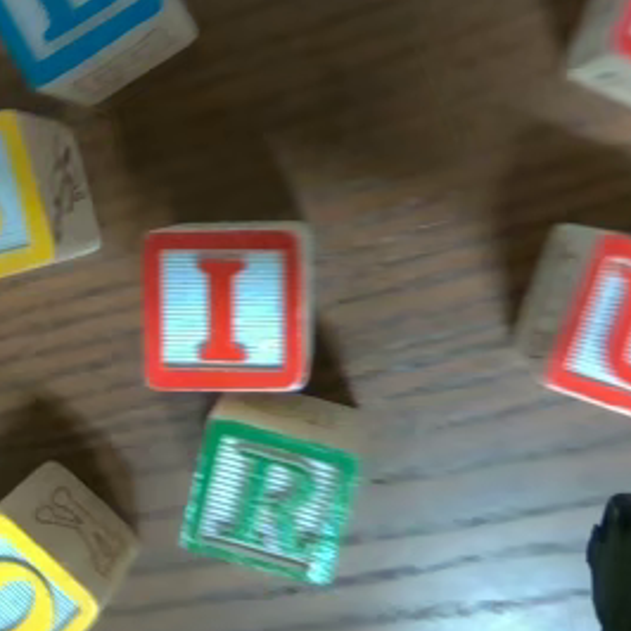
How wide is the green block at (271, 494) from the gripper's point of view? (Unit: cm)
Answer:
3.0 cm
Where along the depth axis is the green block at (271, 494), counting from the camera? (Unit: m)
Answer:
0.147 m
